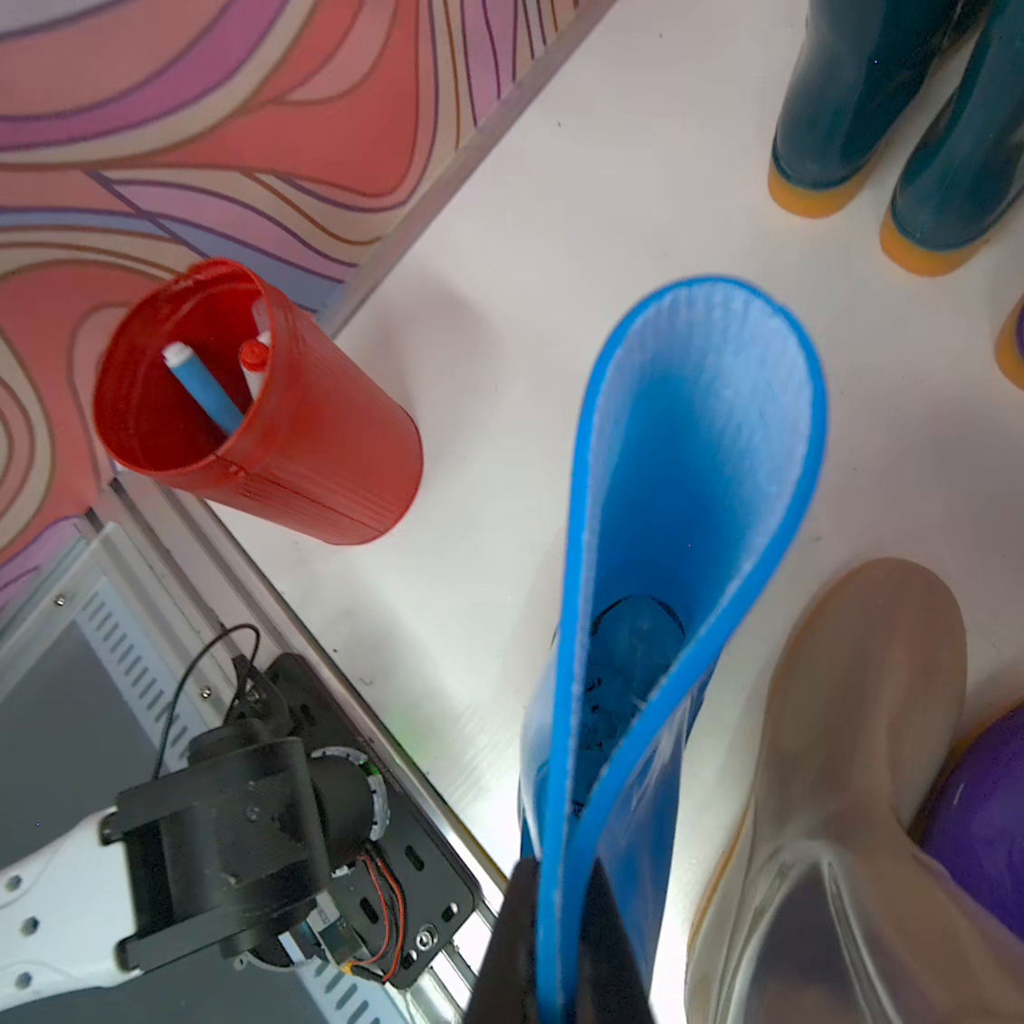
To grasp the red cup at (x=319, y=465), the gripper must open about 0.10 metres.
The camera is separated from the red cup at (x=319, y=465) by 0.33 metres.
